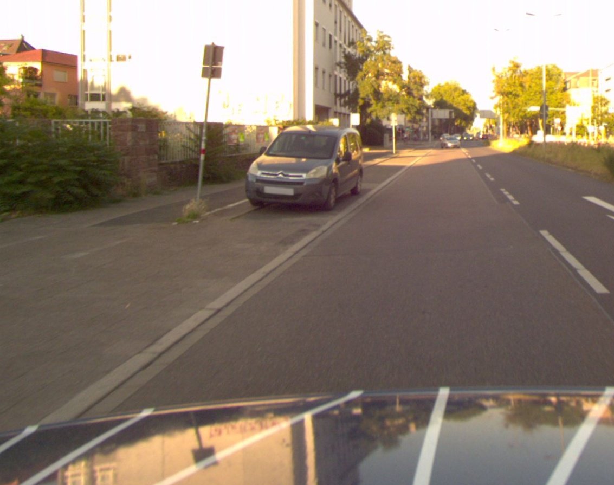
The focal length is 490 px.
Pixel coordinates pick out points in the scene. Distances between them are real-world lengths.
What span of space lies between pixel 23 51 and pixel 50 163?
259 feet

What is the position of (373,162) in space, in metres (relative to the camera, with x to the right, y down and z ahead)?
(3.73, -4.27, 27.12)

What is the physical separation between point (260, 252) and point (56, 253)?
108 inches

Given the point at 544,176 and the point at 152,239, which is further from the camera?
the point at 544,176

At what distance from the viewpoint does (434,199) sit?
12.3 m

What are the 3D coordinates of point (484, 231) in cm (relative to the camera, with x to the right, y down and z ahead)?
(298, -12, 799)

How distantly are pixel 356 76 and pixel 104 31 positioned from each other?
934 inches

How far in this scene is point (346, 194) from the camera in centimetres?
1188

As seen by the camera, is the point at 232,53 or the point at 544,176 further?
the point at 232,53

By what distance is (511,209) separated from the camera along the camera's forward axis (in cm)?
973

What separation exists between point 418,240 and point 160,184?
7852 mm

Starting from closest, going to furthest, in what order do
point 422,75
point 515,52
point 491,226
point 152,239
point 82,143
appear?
1. point 491,226
2. point 152,239
3. point 82,143
4. point 422,75
5. point 515,52

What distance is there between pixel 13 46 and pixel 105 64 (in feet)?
173

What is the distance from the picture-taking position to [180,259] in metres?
7.50

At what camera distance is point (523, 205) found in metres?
10.3

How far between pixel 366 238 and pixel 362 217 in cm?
219

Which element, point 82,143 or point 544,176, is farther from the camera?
point 544,176

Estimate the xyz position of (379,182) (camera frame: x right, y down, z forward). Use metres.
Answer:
(2.62, -2.06, 17.46)

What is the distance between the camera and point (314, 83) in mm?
37741

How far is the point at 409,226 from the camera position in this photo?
9.05 metres

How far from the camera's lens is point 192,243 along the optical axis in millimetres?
8472

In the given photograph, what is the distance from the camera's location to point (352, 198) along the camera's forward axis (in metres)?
13.3

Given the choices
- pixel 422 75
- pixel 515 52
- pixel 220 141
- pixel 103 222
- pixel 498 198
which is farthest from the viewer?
pixel 515 52
